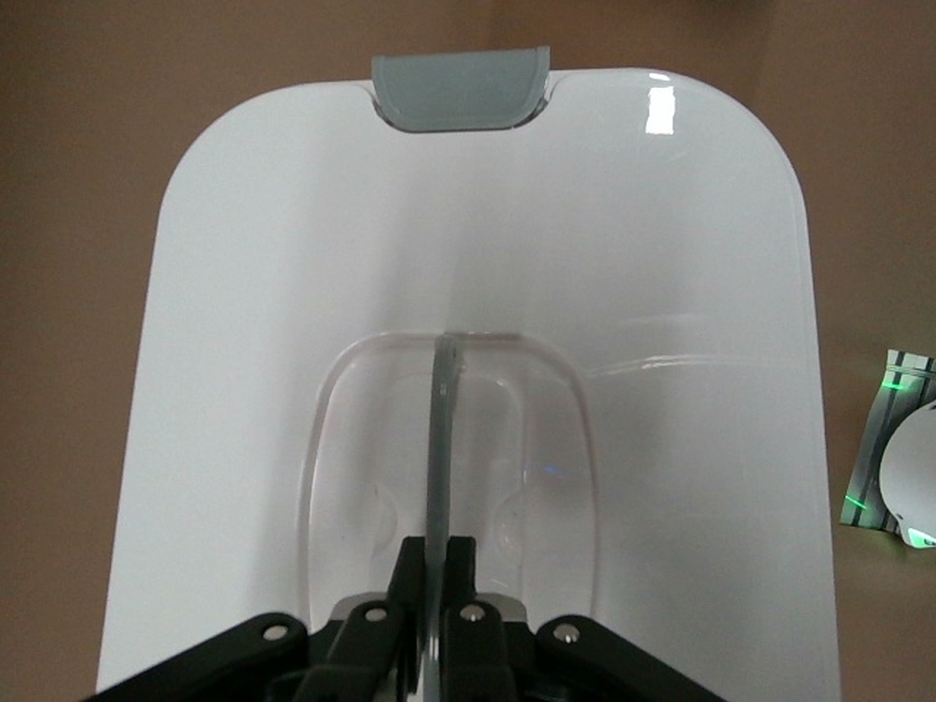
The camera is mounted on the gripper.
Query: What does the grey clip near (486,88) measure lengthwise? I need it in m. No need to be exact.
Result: 0.06 metres
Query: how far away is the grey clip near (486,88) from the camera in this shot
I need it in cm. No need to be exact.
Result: 19 centimetres
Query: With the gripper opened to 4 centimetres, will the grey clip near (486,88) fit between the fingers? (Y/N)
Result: Y
